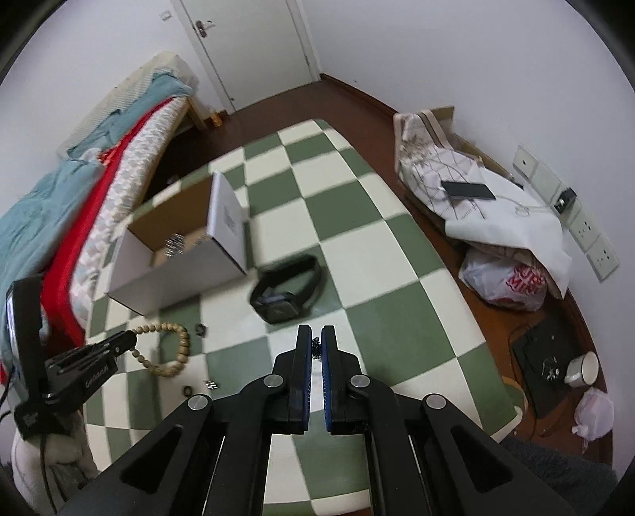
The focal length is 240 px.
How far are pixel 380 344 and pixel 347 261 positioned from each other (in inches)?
3.53

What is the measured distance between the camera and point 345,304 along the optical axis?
221 mm

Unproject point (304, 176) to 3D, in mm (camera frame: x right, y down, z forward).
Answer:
(-17, -133, 332)

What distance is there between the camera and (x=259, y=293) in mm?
233

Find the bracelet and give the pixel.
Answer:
(183, 345)

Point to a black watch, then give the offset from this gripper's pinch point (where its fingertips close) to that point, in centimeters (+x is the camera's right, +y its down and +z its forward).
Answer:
[286, 294], offset (-2.6, -1.5, 7.6)

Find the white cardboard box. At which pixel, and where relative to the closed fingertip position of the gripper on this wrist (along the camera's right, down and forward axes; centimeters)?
(187, 278), offset (-14.2, -2.7, 11.2)

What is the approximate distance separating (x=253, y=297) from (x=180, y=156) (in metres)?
2.028

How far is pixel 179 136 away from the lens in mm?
1840

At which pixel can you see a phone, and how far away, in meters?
(468, 191), 0.541 meters

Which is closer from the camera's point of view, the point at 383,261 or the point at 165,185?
the point at 383,261

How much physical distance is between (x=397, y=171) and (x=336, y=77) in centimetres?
151.3

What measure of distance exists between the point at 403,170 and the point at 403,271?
0.547 metres

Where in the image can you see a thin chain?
[316,351]

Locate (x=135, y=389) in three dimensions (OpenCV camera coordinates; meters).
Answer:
(-0.231, 0.153, 0.222)

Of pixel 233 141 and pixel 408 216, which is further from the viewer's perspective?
pixel 233 141

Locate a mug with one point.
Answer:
(582,369)

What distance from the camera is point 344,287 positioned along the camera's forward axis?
231 millimetres

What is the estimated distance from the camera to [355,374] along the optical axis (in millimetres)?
77

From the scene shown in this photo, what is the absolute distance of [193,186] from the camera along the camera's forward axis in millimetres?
278

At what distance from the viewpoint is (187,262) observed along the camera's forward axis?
222 millimetres

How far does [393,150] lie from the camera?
3.368 ft

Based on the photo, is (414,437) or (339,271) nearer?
(414,437)
